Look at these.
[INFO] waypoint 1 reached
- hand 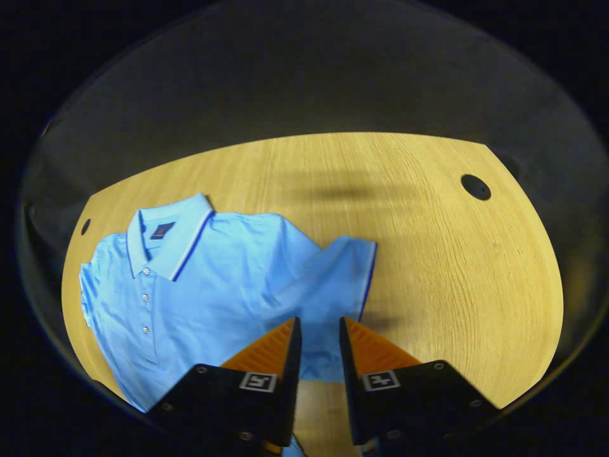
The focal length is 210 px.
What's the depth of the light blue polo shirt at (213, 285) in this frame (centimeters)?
Approximately 18.2 centimeters.
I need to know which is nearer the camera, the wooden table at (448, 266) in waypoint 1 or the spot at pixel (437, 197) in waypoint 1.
That's the wooden table at (448, 266) in waypoint 1.
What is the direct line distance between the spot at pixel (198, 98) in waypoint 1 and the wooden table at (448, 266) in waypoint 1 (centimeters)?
Somewhere around 37.0 centimeters.
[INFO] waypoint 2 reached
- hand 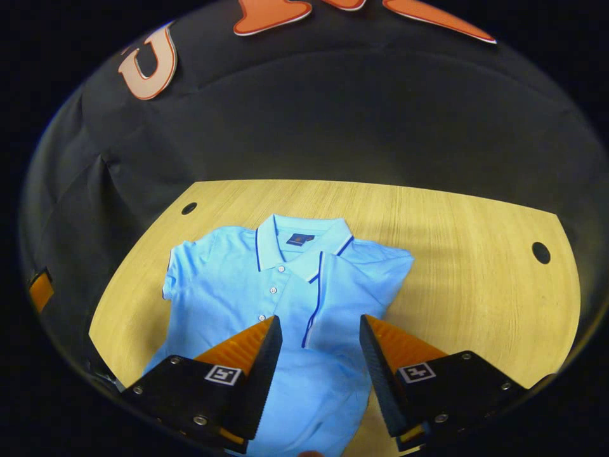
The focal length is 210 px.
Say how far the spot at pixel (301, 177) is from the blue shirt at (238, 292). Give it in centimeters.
Looks like 30.7 centimeters.
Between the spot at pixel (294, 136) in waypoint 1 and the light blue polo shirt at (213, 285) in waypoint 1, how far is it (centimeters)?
Best guess: 26.6 centimeters.
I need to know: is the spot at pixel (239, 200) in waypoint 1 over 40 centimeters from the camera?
nope
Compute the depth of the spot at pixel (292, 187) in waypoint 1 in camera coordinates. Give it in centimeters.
Roughly 23.4 centimeters.
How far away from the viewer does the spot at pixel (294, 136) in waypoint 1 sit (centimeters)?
The camera is 29.4 centimeters from the spot at pixel (294, 136) in waypoint 1.
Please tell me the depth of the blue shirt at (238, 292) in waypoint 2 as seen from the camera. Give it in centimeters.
The camera is 27.7 centimeters from the blue shirt at (238, 292) in waypoint 2.
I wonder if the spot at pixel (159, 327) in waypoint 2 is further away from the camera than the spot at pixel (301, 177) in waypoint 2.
nope
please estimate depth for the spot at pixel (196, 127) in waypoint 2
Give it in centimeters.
Looks like 36.1 centimeters.
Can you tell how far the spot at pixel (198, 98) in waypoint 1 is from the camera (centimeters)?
Roughly 19.0 centimeters.
